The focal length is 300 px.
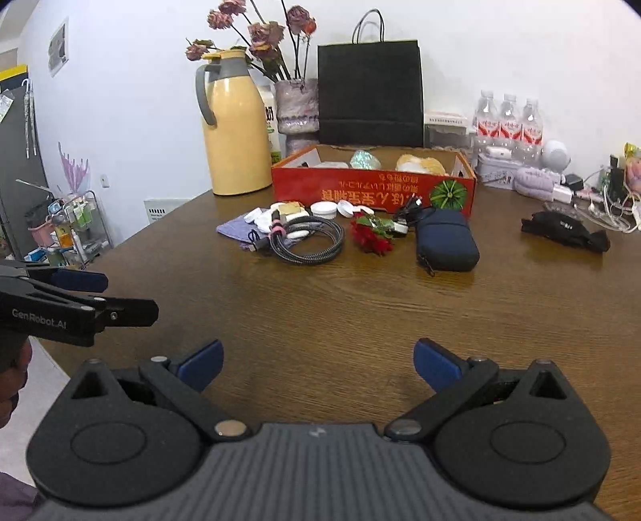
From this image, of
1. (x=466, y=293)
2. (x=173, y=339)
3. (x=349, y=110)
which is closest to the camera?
(x=173, y=339)

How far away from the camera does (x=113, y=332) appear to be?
25.5 centimetres

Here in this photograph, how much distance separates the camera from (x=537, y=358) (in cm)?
19.3

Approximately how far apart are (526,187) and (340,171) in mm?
408

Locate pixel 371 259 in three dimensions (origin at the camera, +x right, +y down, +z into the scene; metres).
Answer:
(0.058, -0.012, 0.339)

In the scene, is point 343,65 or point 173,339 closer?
point 173,339

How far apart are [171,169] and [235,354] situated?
43.52 inches

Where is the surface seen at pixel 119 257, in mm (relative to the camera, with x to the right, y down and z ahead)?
(-325, -21, 404)

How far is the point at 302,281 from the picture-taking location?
31.1 centimetres

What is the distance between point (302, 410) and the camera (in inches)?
7.28

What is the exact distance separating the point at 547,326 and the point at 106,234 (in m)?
2.005

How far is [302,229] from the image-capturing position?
1.266 feet

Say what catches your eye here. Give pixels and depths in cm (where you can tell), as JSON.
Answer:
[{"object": "red box", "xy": [373, 188], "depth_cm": 43.3}, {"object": "coiled cable", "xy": [309, 240]}]

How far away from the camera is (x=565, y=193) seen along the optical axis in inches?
18.96

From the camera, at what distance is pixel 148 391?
0.072 m

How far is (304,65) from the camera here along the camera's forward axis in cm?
61.3

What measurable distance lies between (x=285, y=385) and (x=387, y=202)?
325 mm

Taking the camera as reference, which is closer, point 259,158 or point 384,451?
point 384,451
